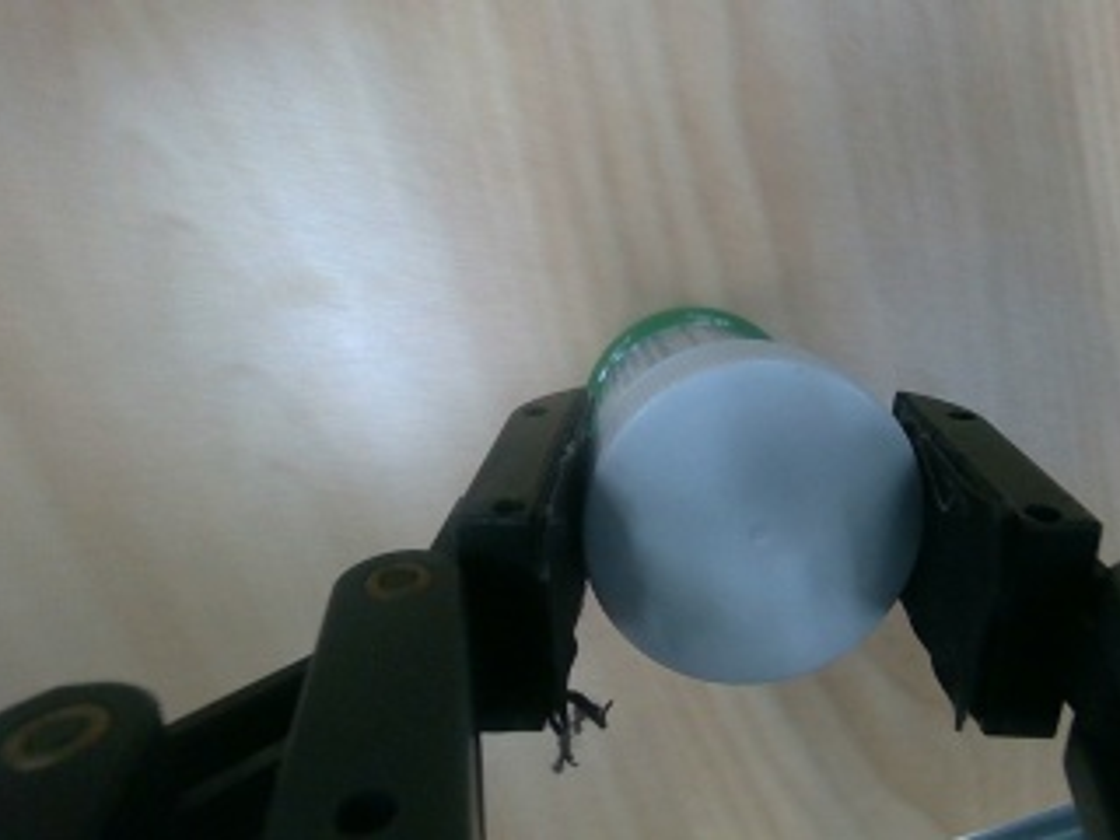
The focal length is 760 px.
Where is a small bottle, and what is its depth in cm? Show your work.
Pixel: (747, 509)
Opposite edges: (742, 685), (763, 335)
Span in the image = sqrt((763 - 742)^2 + (685 - 335)^2) = 351 px
Actual span: about 4.2 cm
Distance = focal length * actual span / span in the image = 760 * 4.2 / 351 = 9.1 cm
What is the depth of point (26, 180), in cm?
13.7
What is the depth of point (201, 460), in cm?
15.3
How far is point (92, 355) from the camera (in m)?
0.146
